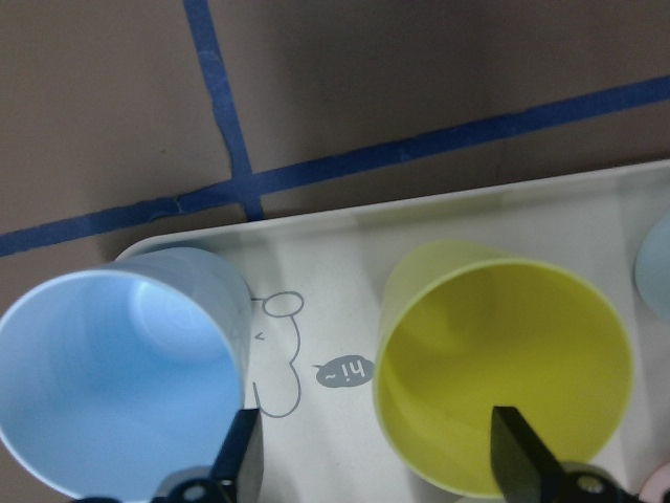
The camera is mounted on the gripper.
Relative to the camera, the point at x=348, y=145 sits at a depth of 21.1 centimetres.
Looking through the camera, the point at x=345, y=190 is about 21.5 centimetres away.
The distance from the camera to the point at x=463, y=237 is 21.6 centimetres.
